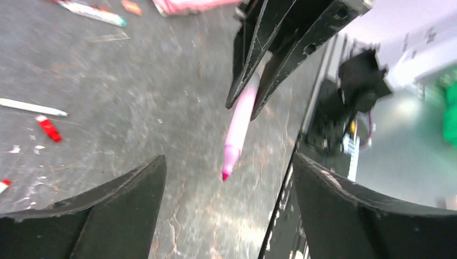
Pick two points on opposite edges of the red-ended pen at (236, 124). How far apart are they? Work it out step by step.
Actual size ≈ 1.5 cm
Edge pixels: (230, 123), (247, 128)
Size in pixels = √((247 − 230)² + (128 − 123)²) = 18 px
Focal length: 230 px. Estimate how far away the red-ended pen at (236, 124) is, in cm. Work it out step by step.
Distance = focal length × actual size ÷ size in pixels = 230 × 1.5 ÷ 18 = 19.2 cm
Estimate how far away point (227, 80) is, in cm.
45.7
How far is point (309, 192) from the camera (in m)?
0.12
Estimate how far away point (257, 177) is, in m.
0.38
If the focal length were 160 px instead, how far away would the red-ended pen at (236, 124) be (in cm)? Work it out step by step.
Distance = focal length × actual size ÷ size in pixels = 160 × 1.5 ÷ 18 = 13.3 cm
